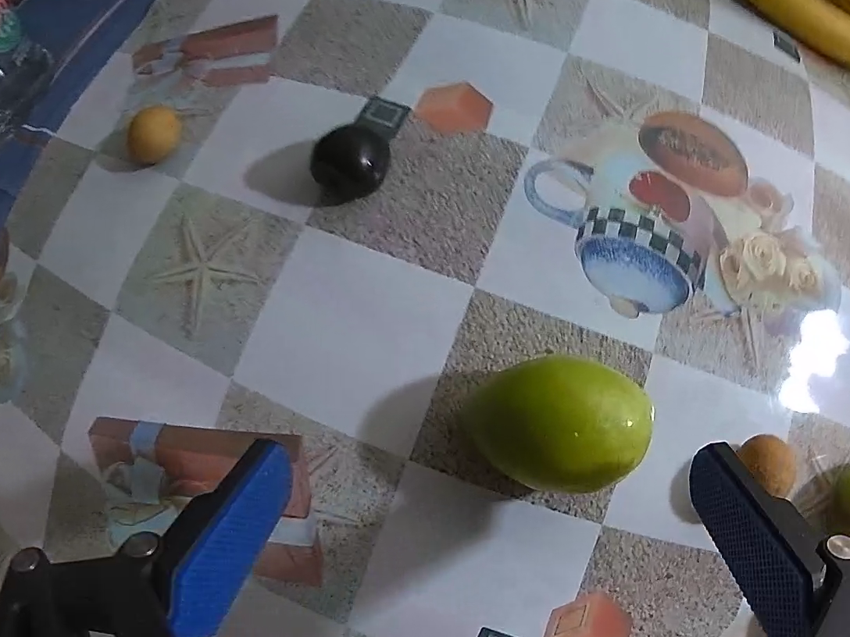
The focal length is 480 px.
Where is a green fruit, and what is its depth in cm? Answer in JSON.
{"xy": [563, 423], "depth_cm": 11.8}
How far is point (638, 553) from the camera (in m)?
0.14
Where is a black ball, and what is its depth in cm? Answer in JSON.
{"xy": [351, 159], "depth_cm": 15.1}
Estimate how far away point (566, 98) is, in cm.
18.9
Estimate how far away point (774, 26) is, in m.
0.23
